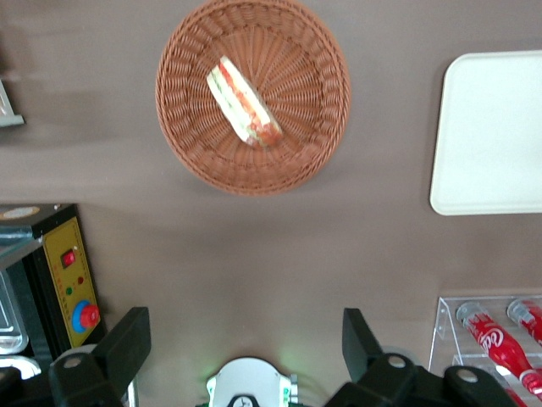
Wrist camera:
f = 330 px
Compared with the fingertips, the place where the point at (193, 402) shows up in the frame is lower.
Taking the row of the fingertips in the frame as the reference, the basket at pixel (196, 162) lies above it.
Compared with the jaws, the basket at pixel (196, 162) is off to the left.
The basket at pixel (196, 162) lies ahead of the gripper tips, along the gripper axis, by 15.3 inches.
